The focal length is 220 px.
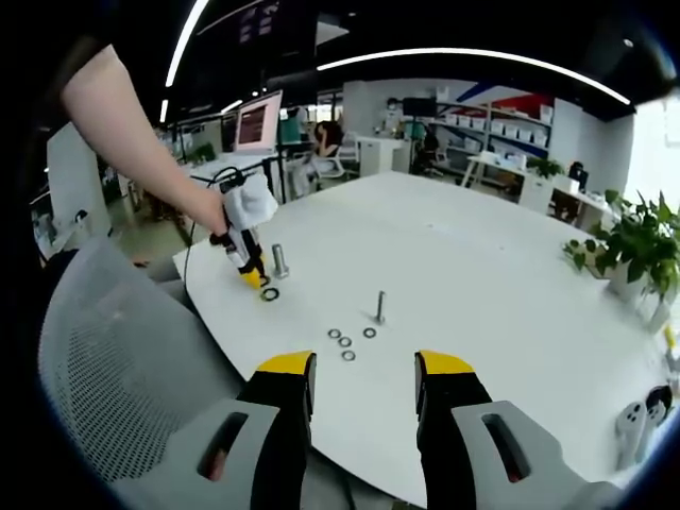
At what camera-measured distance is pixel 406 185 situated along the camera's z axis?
979mm

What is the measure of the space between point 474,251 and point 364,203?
0.406 metres

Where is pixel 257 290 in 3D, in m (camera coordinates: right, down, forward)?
(-0.183, 0.069, 0.386)

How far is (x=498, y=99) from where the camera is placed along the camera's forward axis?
3.386 meters

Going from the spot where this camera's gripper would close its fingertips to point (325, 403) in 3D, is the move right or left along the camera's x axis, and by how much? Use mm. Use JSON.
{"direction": "left", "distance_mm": 47}

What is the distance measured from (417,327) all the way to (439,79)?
591.7cm

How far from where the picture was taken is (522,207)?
836 millimetres

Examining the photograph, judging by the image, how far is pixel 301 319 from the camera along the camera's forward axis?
33.3 centimetres

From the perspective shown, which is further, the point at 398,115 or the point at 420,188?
the point at 398,115

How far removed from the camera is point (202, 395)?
0.638 ft

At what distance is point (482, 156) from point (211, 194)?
3.216m

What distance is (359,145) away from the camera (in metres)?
3.476

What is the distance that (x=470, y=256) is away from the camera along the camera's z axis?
19.06 inches

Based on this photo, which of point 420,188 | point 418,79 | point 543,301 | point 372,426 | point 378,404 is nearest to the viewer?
point 372,426

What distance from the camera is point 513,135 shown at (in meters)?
3.367

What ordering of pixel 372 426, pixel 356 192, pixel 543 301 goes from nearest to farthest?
1. pixel 372 426
2. pixel 543 301
3. pixel 356 192

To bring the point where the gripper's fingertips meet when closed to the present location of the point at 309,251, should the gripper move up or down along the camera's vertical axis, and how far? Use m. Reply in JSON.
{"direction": "up", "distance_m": 0.061}

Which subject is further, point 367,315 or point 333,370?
point 367,315

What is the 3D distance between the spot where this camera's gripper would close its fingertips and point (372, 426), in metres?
0.152

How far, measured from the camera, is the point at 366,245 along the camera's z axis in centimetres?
51.9

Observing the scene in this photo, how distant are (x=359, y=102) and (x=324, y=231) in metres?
5.968

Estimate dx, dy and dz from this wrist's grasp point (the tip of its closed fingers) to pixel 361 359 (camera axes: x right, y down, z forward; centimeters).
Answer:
(-0.4, 8.5, 14.7)

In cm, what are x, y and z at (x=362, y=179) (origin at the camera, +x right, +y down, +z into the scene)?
(3.2, -36.3, 105.5)

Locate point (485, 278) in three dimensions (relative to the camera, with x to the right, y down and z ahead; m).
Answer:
(0.268, 0.053, 0.412)

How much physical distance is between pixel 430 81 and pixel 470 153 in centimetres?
207.0

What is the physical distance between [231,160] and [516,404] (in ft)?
3.504
